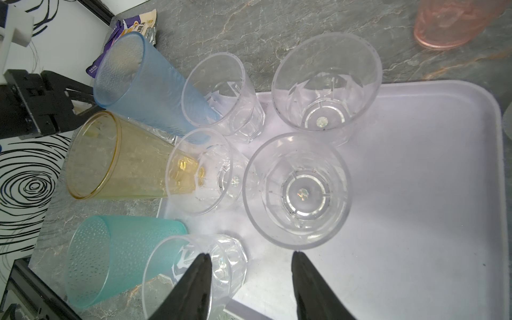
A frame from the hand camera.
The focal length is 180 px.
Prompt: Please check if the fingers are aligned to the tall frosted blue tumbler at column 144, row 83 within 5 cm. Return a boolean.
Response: false

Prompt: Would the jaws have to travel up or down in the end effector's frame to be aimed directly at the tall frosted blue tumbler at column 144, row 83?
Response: up

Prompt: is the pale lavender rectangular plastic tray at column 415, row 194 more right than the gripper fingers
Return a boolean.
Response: true

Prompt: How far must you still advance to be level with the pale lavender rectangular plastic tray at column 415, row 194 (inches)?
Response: approximately 3.2 in

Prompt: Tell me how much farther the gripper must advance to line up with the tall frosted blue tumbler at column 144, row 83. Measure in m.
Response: approximately 0.125 m

